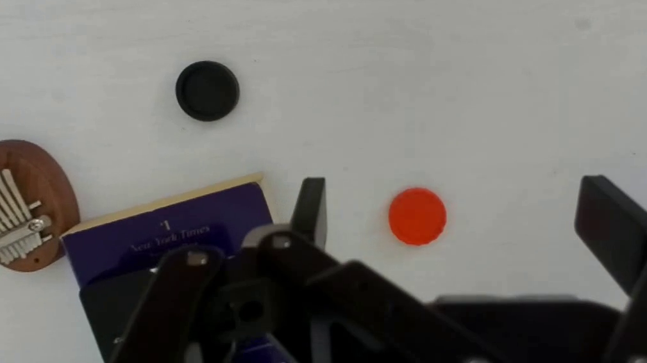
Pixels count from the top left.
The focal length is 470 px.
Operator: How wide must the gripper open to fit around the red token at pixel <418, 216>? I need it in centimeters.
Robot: 3.3cm
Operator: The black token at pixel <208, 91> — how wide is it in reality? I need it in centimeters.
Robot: 3.2cm
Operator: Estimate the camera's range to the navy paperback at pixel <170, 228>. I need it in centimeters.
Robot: 23.0cm
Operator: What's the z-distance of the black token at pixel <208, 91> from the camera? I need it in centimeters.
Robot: 24.8cm
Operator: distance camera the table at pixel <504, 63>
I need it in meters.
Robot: 0.253m
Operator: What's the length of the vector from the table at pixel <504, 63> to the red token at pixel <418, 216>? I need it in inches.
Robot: 3.8in
